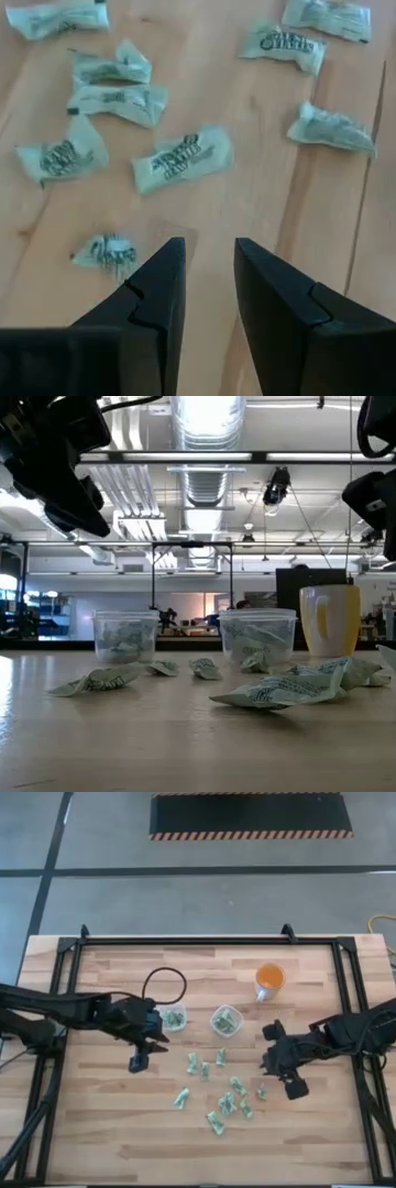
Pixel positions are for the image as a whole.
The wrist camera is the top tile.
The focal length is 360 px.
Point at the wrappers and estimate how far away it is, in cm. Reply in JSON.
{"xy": [180, 157], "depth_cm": 20.8}
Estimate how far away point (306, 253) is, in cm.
20.4
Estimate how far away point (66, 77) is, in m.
0.221
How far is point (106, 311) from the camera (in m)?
0.063
